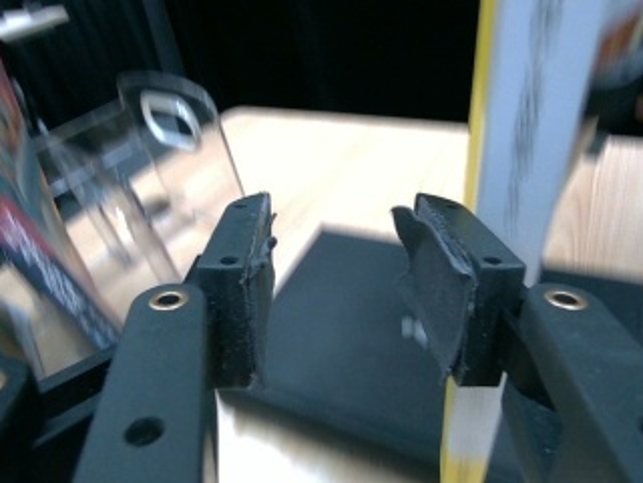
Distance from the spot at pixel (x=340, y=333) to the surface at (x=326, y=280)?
4.6 cm
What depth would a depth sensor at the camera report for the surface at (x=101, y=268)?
41.1 cm
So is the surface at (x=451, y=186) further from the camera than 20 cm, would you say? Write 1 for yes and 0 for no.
1
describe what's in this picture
A blurry view past two gripper fingers shows a flat dark object on a table, with a clear see-through item on the left and an upright pale panel with a yellow edge on the right.
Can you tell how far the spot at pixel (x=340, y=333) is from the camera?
26.0 cm
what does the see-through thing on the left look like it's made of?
Clear plastic or glass
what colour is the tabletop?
It's a light wood or beige colour.
